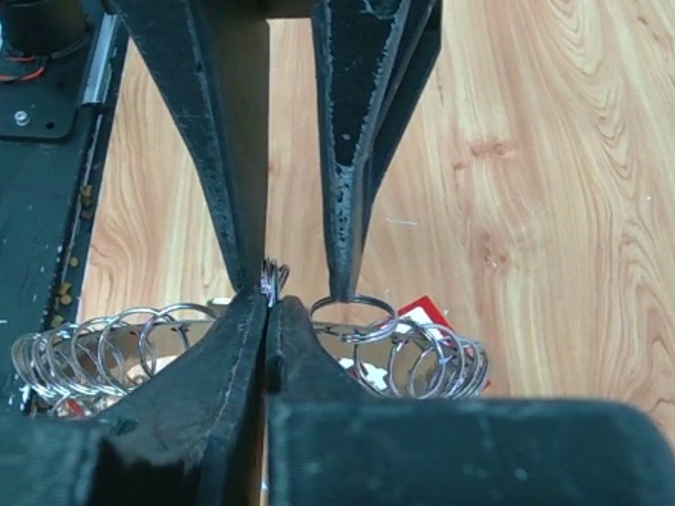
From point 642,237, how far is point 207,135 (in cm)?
41.4

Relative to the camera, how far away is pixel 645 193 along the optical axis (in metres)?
0.49

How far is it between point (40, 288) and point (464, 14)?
40.6cm

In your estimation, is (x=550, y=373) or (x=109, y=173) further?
(x=109, y=173)

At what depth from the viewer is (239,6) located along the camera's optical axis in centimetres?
15.1

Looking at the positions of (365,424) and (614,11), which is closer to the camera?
(365,424)

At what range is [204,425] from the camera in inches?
2.99

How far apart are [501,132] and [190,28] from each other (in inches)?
16.33

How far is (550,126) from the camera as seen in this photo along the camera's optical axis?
515mm

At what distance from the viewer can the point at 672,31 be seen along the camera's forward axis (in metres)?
0.58

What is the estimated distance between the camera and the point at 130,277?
0.42 meters

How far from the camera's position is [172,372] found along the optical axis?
9.7 cm

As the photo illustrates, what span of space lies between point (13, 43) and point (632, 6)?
521mm

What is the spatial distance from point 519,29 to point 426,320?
0.991 feet

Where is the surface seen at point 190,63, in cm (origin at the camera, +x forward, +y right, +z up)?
(13.2, -3.0, 3.9)

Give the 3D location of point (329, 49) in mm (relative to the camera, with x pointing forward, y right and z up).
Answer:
(126, -2, 40)

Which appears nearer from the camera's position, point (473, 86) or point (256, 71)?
point (256, 71)

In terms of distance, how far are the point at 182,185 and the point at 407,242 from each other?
163 millimetres

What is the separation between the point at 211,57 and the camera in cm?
13.2

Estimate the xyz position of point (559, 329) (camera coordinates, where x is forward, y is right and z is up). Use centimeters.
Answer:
(43.8, 14.3, -4.9)

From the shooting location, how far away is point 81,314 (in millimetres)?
411

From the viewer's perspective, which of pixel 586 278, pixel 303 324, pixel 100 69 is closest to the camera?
pixel 303 324

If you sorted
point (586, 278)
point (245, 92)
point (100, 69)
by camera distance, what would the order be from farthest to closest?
point (100, 69)
point (586, 278)
point (245, 92)
